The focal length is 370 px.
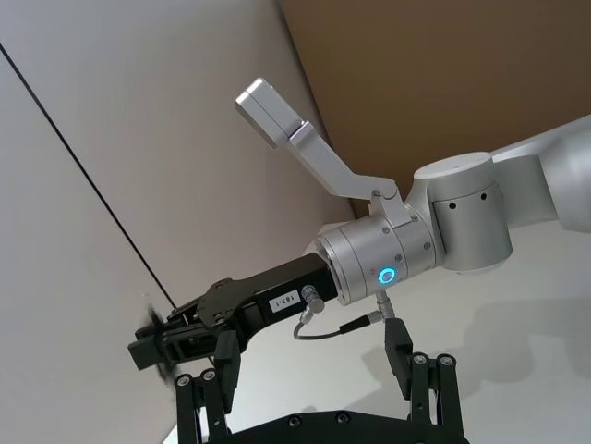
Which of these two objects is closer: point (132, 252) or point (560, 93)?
point (132, 252)

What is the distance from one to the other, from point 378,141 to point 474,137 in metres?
0.197

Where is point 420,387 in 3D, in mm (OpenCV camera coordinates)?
(50, 69, 147)

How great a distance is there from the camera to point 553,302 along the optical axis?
45.4 cm

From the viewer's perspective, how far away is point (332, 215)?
0.893 metres

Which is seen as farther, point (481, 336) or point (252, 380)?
point (252, 380)

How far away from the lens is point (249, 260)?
64.7cm

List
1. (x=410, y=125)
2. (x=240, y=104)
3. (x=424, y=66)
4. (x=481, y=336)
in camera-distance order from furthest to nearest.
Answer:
(x=410, y=125), (x=424, y=66), (x=481, y=336), (x=240, y=104)

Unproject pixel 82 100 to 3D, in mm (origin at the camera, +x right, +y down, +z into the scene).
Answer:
(-261, -141, 440)

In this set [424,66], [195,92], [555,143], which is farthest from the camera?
[424,66]

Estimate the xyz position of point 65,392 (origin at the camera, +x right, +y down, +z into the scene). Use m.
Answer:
(-0.254, 0.192, 0.394)

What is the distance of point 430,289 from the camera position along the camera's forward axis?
556 millimetres

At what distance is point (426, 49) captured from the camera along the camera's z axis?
66.5 centimetres

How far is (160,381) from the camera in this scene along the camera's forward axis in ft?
1.591

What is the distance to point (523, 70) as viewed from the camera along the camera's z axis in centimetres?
61.0

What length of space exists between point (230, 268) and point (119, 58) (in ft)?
1.137

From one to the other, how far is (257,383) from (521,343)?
335mm

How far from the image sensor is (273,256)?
702mm

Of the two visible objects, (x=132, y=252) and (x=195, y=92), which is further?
(x=195, y=92)

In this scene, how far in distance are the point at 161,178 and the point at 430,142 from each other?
0.540 m

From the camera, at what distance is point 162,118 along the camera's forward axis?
1.737 feet

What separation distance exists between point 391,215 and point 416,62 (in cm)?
54.4
